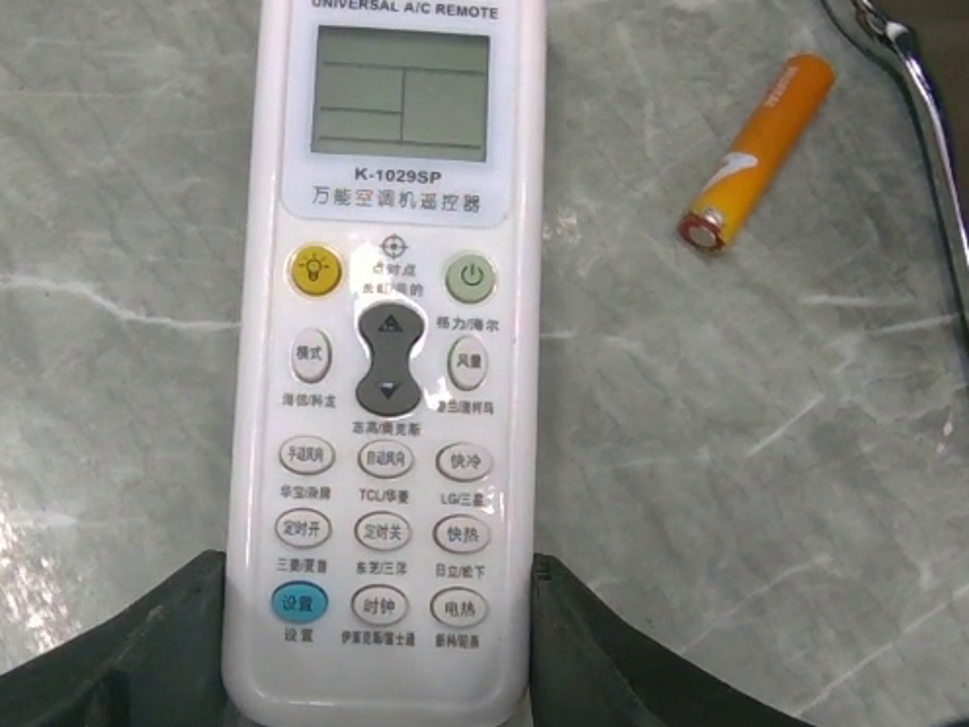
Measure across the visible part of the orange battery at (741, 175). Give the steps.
Real size ≈ 4.6 cm
Edges: (694, 248), (820, 57)
Size in the image = sqrt((820 - 694)^2 + (248 - 57)^2) = 229 px
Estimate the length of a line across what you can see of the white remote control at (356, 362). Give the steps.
Real size ≈ 4.7 cm
Edges: (241, 358), (536, 369)
Size in the image = sqrt((536 - 241)^2 + (369 - 358)^2) = 295 px
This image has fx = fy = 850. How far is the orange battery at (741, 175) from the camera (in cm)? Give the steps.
Depth = focal length * real size / size in the image = 850 * 4.6 / 229 = 17.1 cm
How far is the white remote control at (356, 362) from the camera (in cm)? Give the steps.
Depth = focal length * real size / size in the image = 850 * 4.7 / 295 = 13.5 cm
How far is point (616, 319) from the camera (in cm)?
16.6
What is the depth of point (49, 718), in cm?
7.7
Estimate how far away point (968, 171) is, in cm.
17.1
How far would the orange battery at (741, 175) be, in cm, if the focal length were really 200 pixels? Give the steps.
Depth = focal length * real size / size in the image = 200 * 4.6 / 229 = 4.0 cm
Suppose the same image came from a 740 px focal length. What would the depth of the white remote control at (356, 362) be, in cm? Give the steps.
Depth = focal length * real size / size in the image = 740 * 4.7 / 295 = 11.8 cm
